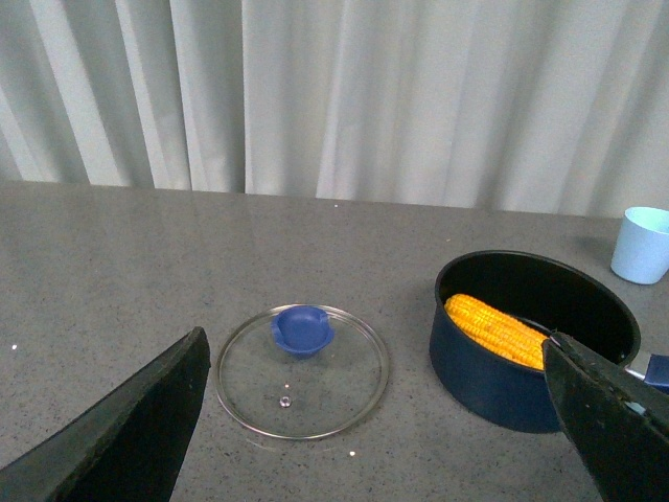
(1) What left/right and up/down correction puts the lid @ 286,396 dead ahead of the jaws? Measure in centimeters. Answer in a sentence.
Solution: Move the gripper 5.1 centimetres to the left and 23.0 centimetres down.
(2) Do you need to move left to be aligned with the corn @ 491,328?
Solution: No
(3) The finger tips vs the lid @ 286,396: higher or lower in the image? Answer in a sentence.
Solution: In the image, the finger tips appear higher than the lid @ 286,396.
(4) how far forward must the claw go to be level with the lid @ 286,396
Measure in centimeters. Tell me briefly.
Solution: That'd be 18.7 centimetres.
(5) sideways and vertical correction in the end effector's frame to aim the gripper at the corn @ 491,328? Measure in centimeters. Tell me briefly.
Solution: It's 13.8 centimetres to the right and 18.1 centimetres down.
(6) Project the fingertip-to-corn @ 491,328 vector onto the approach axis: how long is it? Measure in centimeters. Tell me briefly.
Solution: Around 22.3 centimetres to go.
